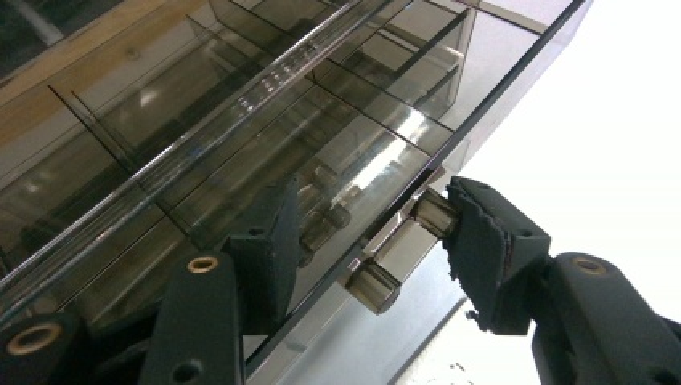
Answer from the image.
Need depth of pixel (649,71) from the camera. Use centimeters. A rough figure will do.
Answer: 21 centimeters
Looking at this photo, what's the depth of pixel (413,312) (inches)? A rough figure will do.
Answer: 6 inches
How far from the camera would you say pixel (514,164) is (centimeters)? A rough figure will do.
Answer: 19 centimeters
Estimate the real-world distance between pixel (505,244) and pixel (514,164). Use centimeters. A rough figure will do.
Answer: 14 centimeters
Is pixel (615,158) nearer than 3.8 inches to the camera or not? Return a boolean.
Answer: false
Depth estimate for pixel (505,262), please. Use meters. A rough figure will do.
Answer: 0.07 meters
